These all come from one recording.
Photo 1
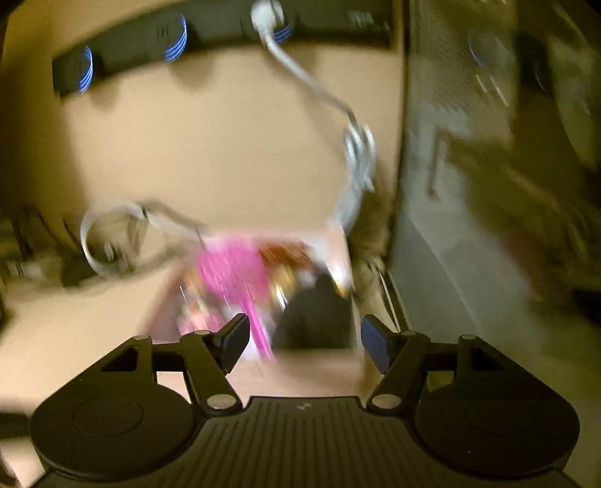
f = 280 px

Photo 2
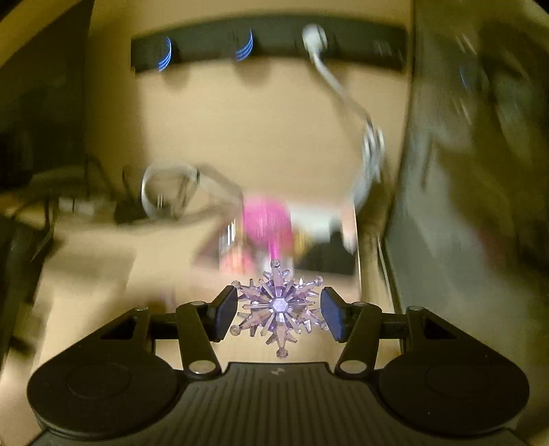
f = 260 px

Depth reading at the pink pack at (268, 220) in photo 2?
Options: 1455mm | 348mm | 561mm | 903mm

348mm

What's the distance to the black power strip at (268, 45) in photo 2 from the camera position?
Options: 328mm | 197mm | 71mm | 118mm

328mm

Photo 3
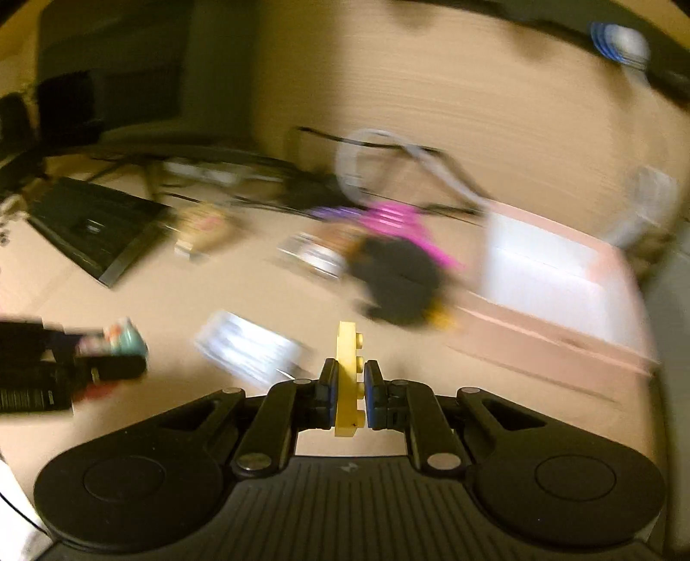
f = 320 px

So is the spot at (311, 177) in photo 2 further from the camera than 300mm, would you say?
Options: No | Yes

Yes

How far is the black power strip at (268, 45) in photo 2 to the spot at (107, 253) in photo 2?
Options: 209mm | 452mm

452mm

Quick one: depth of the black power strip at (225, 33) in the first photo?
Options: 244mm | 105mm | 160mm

244mm

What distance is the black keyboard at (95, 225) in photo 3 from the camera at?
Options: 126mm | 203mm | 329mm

329mm

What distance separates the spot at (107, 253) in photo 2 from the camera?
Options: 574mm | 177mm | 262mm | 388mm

388mm

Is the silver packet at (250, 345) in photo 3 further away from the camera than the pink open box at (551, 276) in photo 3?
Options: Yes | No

No

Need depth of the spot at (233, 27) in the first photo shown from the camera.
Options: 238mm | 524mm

238mm

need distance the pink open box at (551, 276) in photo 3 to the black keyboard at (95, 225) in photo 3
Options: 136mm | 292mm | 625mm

625mm

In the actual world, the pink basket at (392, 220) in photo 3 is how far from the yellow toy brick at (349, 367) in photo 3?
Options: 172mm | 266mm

266mm

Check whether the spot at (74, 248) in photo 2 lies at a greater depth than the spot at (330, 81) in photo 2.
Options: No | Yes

Yes

